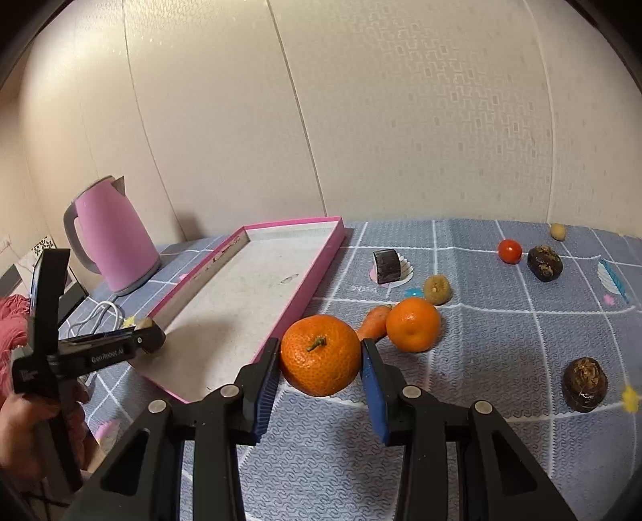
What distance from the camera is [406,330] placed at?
16.2 centimetres

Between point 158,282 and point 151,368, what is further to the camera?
point 158,282

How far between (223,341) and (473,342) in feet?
0.752

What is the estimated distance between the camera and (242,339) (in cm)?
22.9

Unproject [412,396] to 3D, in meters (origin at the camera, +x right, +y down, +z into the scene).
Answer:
(0.032, 0.040, 0.073)

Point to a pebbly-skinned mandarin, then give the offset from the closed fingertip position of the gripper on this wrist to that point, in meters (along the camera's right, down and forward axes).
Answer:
(320, 355), offset (-0.001, -0.005, -0.031)

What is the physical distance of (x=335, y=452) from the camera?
12.8 cm

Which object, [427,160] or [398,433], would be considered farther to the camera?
[427,160]

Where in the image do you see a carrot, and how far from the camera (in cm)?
[373,321], 19.0 cm

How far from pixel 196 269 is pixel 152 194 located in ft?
1.242

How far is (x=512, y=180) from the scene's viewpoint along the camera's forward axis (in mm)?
259

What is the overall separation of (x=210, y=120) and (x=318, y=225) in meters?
0.293

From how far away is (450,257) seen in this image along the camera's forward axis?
10.16 inches

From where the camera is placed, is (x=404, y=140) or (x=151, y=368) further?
(x=404, y=140)

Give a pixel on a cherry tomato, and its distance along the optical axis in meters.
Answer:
(510, 251), 0.212 meters

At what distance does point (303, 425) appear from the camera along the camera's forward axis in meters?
0.148

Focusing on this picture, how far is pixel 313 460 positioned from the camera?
4.91 inches

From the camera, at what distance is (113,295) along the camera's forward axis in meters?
0.414

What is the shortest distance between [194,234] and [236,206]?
171 millimetres

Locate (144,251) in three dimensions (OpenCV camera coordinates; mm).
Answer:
(-358, -58, 412)
